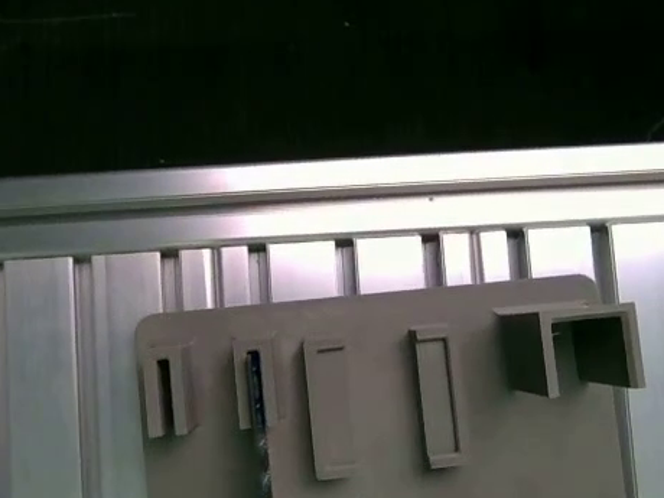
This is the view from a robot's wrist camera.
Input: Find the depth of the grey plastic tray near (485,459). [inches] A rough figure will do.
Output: Looks like 10 in.
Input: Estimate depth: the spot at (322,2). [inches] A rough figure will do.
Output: Depth: 44 in.
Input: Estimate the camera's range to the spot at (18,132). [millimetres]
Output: Its depth is about 1008 mm.
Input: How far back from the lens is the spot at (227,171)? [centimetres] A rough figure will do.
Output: It's about 26 cm away.
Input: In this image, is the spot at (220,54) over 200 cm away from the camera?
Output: No.
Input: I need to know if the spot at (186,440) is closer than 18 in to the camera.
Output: Yes.
